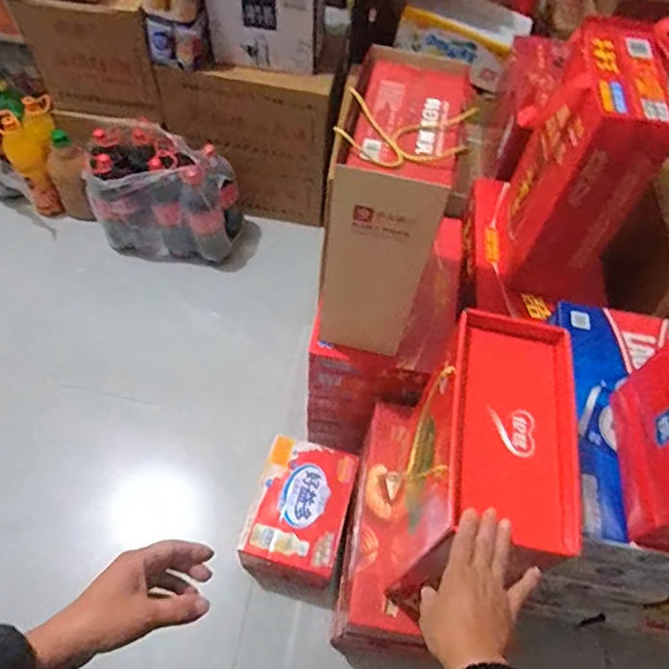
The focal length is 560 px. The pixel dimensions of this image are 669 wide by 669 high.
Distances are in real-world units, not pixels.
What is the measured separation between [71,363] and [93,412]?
19.8 cm

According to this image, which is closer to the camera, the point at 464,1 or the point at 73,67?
the point at 73,67

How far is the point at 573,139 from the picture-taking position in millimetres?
901

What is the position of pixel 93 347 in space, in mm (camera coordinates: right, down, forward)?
(-854, 46, 1995)

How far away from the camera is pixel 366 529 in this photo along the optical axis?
1005 millimetres

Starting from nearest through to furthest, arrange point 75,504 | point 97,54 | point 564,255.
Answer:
1. point 564,255
2. point 97,54
3. point 75,504

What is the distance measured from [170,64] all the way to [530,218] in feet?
3.40

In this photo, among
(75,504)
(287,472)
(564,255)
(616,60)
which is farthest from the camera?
(75,504)

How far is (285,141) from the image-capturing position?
5.346ft

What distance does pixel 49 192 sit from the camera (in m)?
1.75

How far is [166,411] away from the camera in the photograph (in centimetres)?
195.9

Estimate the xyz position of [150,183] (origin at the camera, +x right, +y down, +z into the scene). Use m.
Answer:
(-0.507, -0.417, 1.549)

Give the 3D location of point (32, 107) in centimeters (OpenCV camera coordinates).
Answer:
(-86.6, -65.1, 161.1)

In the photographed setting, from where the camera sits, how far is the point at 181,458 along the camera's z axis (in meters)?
1.95

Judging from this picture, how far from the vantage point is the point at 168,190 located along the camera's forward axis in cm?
157.4

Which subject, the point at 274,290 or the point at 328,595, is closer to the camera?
the point at 328,595

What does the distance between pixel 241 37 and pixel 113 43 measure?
1.102 feet

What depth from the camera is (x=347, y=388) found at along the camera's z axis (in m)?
1.14

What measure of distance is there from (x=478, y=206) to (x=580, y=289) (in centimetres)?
32.4

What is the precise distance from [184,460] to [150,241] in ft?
2.47

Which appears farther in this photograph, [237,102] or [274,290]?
[274,290]

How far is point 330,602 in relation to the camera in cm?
125.7

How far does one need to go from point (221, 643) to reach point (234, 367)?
83.9 centimetres
